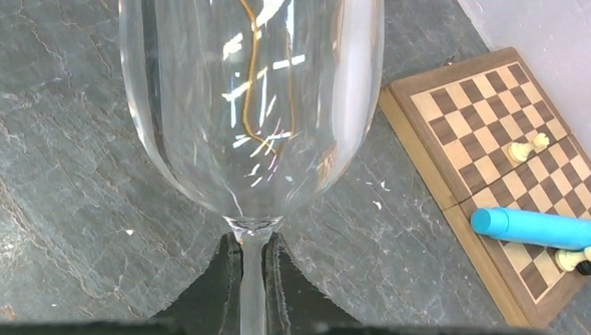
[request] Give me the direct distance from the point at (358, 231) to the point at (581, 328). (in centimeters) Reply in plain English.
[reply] In the real scene, the point at (358, 231) and the point at (581, 328) are separated by 30.6 centimeters, point to point.
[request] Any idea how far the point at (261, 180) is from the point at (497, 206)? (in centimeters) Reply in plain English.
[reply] A string stretched from the point at (261, 180) to the point at (497, 206) would measure 42.2 centimeters.
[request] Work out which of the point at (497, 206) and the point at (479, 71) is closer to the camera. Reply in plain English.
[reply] Of the point at (497, 206) and the point at (479, 71), the shallower in depth is the point at (497, 206).
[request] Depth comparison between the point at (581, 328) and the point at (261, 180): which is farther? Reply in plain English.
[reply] From the camera's viewpoint, the farther of the point at (581, 328) and the point at (261, 180) is the point at (581, 328).
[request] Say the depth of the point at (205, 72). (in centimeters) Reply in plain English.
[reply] The image puts the point at (205, 72) at a depth of 10.3 centimeters.
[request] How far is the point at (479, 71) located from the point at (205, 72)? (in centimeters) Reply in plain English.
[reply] Straight-line distance, the point at (479, 71) to the point at (205, 72): 53.9 centimeters.
